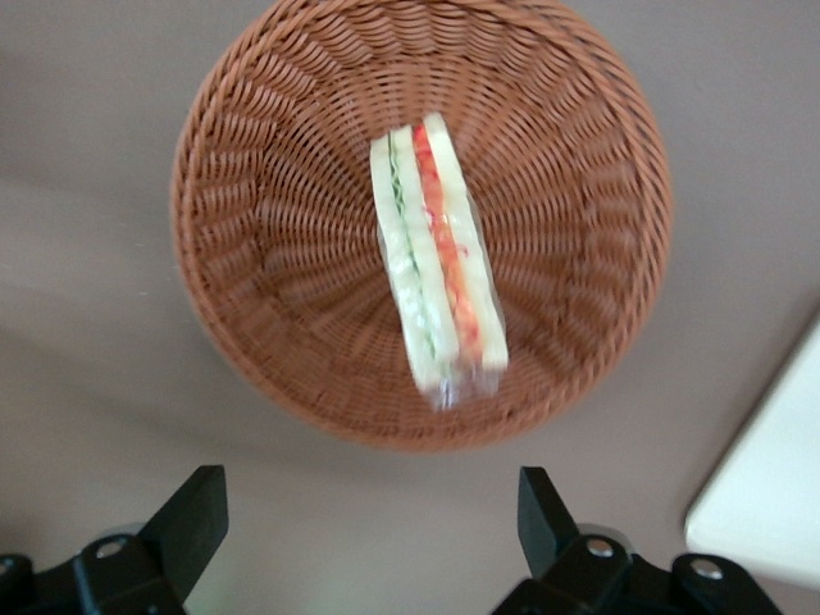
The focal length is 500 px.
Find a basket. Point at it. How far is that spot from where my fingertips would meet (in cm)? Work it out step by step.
Where the fingertips would meet: at (376, 473), depth ≈ 16.3 cm
Basket: at (551, 122), depth ≈ 29.6 cm
Forward = object depth − fingertip depth = 29.6 − 16.3 = 13.3 cm
Right of the fingertips ≈ 9.5 cm
Down from the fingertips ≈ -16.7 cm
Straight-line distance = √(forward² + right² + down²) = √(13.3² + 9.5² + (-16.7)²) = 23.4 cm
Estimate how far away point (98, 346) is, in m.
0.39
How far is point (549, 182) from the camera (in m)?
0.31
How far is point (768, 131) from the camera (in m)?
0.31
